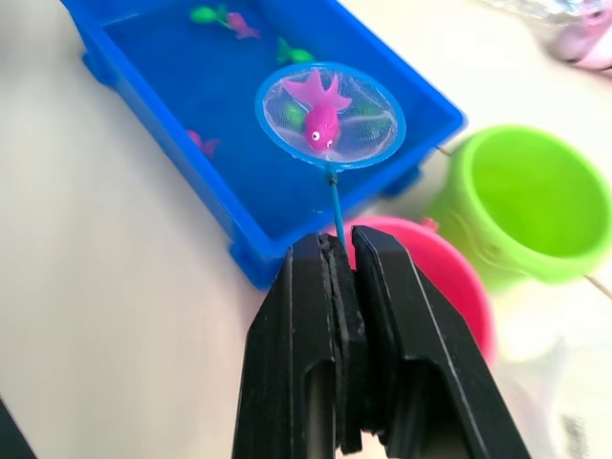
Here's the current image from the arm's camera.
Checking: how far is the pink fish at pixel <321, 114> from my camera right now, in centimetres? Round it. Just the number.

19

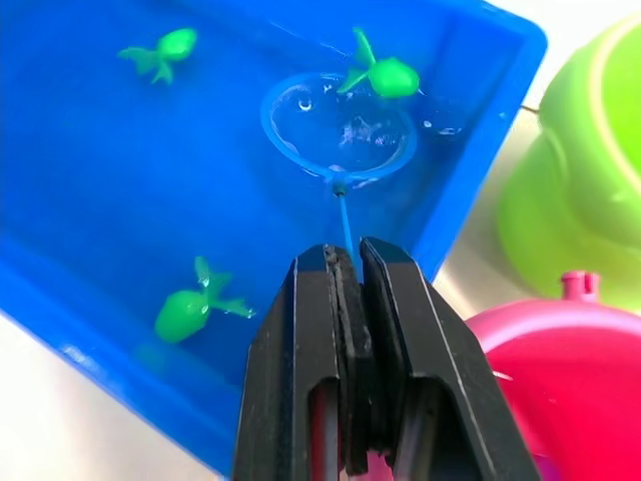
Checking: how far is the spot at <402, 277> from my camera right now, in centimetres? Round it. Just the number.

7

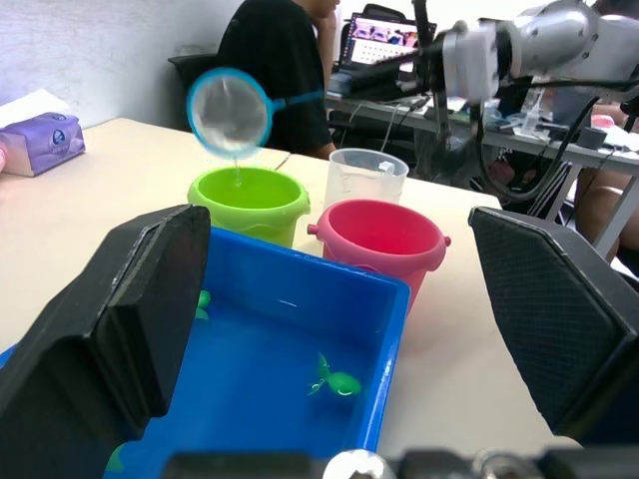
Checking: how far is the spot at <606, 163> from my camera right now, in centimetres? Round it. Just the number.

103

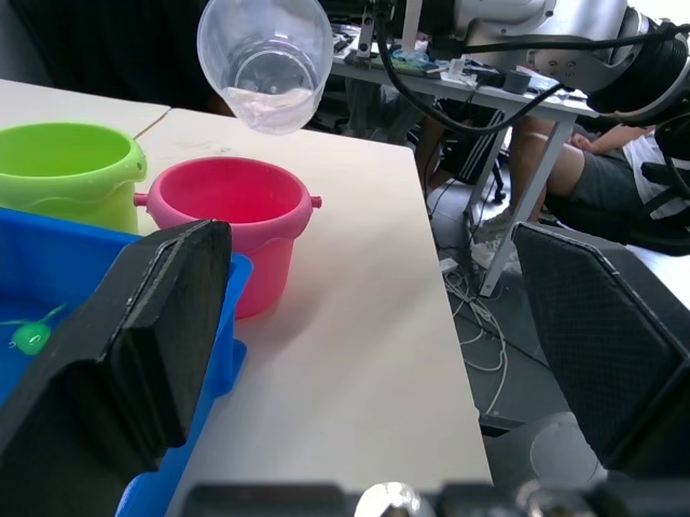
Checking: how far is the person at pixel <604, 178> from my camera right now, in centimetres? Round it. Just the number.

126

